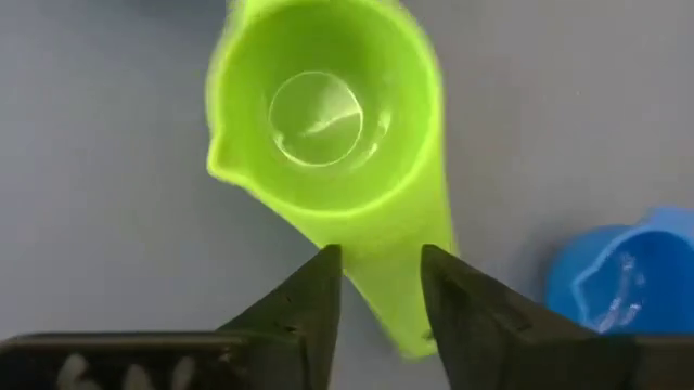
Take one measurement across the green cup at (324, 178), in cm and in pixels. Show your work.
True size: about 6.5 cm
Endpoints: (222, 180), (444, 176)
Apparent size = sqrt((444 - 222)^2 + (180 - 176)^2) = 222 px
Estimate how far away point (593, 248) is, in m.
0.136
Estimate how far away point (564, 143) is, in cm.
15.9
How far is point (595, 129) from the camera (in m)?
0.163
